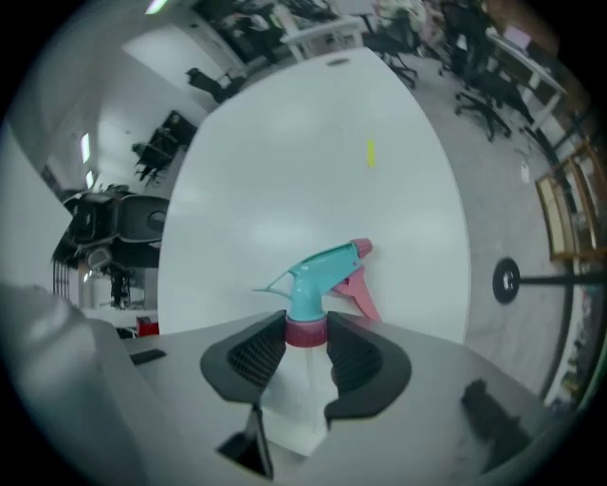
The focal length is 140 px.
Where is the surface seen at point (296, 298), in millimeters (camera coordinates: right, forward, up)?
(-8, 98, -39)

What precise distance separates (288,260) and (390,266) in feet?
0.336

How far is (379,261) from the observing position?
12.5cm

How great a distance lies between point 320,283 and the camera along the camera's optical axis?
104mm

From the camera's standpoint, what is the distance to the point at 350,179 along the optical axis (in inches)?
5.79

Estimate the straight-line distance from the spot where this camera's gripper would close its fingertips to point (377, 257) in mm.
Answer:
85

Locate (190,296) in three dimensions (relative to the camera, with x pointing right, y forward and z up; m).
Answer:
(-0.212, 0.208, -0.096)

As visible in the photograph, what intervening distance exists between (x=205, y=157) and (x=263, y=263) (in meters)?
0.352

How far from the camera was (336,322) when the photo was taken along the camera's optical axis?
8.7 cm

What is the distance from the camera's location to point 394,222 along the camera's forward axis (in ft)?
0.410

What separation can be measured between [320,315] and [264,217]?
0.445 feet

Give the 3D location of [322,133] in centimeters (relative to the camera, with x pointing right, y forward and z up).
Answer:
(2.2, 17.2, 15.6)

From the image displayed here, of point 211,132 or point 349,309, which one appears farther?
point 211,132

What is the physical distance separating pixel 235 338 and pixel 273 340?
0.032 meters

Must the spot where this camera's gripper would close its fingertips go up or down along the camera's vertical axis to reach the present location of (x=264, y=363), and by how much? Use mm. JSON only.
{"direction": "down", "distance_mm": 24}

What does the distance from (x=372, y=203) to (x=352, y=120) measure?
0.444ft

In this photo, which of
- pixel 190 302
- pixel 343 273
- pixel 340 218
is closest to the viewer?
pixel 343 273

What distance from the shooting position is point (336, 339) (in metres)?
0.086

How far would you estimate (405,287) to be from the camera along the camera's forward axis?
0.369 feet

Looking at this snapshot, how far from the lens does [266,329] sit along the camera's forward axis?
0.078 meters

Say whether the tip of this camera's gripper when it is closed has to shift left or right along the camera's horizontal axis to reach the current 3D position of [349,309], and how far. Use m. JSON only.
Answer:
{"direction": "right", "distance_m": 0.050}

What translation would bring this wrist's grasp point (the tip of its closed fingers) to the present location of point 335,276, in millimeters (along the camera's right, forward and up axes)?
(29, 3, 27)

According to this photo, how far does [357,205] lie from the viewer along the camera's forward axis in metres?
0.140

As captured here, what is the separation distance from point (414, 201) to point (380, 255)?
0.066 metres

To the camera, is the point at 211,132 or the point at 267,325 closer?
the point at 267,325

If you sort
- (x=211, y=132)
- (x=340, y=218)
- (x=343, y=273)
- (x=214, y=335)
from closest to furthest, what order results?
1. (x=214, y=335)
2. (x=343, y=273)
3. (x=340, y=218)
4. (x=211, y=132)
